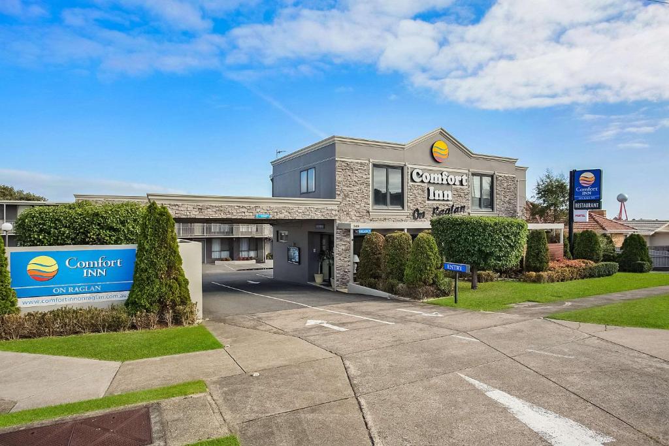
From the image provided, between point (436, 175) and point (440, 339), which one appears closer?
point (440, 339)

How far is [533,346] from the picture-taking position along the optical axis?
957 cm

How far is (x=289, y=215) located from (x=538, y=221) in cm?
2602

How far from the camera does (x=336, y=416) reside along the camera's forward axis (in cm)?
604

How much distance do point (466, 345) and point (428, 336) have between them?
111 cm

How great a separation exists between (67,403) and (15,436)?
1.04 metres

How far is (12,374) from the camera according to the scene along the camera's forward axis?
7.71m

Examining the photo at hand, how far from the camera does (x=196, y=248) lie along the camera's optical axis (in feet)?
43.8

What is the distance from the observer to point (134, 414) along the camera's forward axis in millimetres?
5996

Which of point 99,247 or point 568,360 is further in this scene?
point 99,247

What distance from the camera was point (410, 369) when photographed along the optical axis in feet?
26.4

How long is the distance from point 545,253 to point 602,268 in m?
4.46

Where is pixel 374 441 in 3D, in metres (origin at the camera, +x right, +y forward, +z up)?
(0.51, 5.36, -2.78)

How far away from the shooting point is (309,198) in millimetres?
23172

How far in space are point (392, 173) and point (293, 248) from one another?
789cm

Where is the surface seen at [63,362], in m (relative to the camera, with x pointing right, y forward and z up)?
(-5.39, 8.39, -2.78)

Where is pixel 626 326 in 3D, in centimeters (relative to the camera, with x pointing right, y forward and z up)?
(776, 1121, -276)

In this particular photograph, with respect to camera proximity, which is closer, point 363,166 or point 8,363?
point 8,363

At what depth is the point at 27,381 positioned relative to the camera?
24.2 ft

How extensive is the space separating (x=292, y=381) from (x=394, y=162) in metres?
18.0

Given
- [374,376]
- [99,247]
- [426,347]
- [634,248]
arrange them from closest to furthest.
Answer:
1. [374,376]
2. [426,347]
3. [99,247]
4. [634,248]

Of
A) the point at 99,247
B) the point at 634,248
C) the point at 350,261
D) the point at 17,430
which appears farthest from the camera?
the point at 634,248

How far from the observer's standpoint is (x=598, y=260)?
26.3 metres
